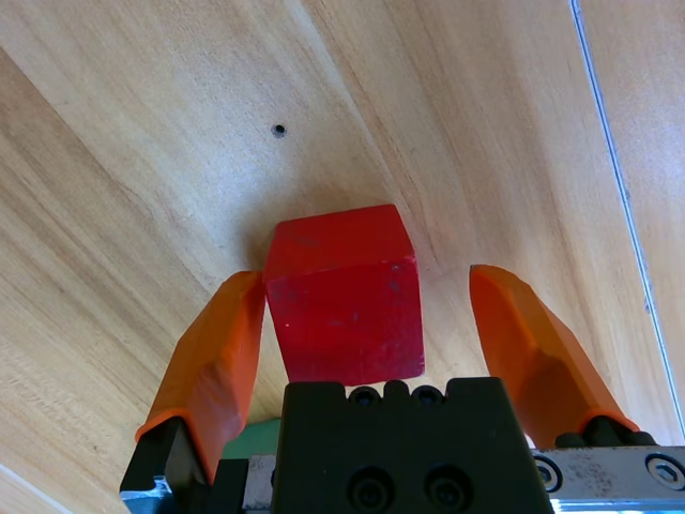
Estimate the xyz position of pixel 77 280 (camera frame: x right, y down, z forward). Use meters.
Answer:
(-0.095, 0.007, 0.150)

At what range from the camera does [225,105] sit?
0.125 metres

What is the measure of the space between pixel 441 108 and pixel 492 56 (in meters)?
0.020

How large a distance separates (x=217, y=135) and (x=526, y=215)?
0.105 metres

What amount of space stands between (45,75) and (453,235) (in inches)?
5.28

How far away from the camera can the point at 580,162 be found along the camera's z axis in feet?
0.446

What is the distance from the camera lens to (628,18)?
0.384 feet

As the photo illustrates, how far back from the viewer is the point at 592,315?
164 mm

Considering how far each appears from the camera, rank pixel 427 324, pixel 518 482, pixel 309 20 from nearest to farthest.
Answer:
pixel 518 482, pixel 309 20, pixel 427 324

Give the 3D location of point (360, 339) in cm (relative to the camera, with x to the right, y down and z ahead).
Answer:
(0.5, 2.1, 11.3)

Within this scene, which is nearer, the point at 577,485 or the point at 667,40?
the point at 577,485

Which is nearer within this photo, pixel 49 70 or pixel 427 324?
pixel 49 70

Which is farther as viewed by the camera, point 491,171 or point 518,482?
point 491,171

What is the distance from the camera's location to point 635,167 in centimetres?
13.7

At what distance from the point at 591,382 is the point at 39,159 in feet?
0.537

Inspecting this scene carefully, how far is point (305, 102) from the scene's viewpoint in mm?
125

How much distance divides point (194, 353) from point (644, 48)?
150mm

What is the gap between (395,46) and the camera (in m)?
0.119

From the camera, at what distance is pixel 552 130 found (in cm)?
13.1

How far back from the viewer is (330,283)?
0.106 m

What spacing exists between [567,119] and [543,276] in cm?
5.7

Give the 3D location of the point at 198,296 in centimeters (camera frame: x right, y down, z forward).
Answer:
(-5.3, 1.3, 15.5)

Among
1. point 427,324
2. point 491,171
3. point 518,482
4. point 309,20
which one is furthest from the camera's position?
point 427,324
